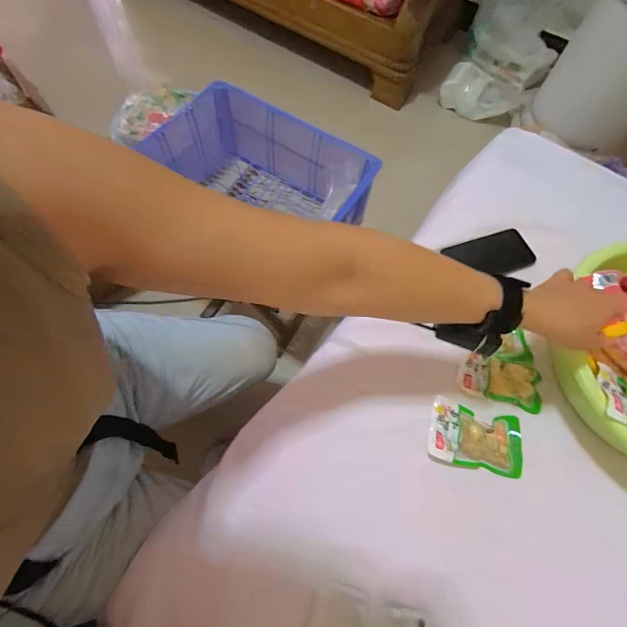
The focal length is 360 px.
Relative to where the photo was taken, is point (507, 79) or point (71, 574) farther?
point (507, 79)

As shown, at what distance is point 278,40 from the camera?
1610 mm

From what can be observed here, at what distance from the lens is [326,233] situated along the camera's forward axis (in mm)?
292

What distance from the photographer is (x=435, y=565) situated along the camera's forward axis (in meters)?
0.42

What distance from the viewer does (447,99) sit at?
59.43 inches

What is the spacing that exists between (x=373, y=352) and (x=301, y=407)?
13.5 centimetres

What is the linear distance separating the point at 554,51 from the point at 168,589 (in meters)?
2.21

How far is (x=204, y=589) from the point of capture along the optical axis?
1.361ft

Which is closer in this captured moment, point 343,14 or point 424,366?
point 424,366

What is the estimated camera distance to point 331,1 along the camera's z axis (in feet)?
4.46

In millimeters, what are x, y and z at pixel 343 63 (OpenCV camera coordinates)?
(128, -1064, 1512)

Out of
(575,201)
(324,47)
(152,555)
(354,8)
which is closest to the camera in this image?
(152,555)

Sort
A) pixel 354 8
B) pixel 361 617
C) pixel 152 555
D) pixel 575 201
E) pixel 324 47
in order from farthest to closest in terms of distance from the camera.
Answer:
pixel 324 47
pixel 354 8
pixel 575 201
pixel 152 555
pixel 361 617

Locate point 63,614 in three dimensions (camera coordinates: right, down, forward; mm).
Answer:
(-277, 334, 394)

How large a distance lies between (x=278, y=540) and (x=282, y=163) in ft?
2.44

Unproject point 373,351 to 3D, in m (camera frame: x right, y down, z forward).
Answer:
(0.091, 0.057, 0.536)

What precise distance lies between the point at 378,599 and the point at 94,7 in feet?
9.28

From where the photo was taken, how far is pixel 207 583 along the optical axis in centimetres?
41.8

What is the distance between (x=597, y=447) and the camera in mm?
488

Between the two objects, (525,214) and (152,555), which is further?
(525,214)

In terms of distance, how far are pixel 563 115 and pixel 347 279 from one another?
1698 mm

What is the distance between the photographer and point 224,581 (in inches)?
16.40

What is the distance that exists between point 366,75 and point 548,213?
1.12 meters
